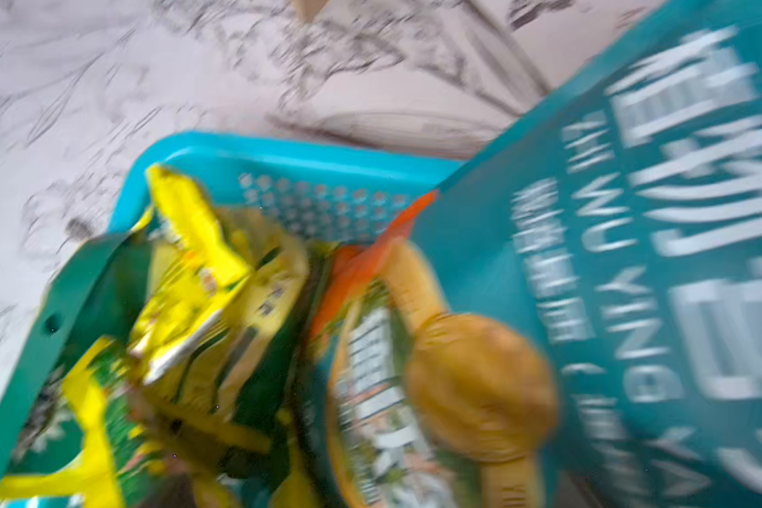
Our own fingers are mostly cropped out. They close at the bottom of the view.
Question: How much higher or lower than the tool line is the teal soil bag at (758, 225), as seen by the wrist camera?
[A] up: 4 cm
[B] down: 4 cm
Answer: [A] up: 4 cm

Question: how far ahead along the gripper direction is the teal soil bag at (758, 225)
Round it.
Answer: 3 cm

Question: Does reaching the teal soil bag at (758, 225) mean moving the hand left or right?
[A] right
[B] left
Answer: [A] right

